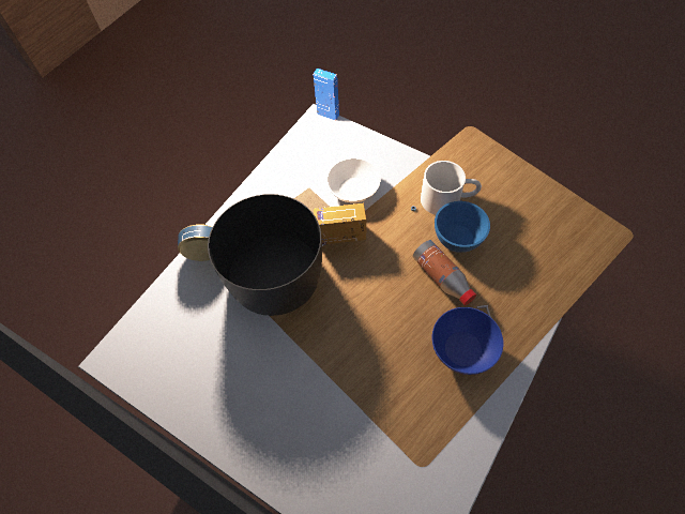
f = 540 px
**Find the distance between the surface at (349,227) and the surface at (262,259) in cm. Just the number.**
18.1

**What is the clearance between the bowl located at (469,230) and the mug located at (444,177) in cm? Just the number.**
0.8

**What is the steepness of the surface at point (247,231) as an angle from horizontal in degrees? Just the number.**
83

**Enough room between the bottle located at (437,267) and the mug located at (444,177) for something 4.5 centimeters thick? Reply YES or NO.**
YES

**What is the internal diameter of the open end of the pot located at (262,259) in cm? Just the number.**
19.4

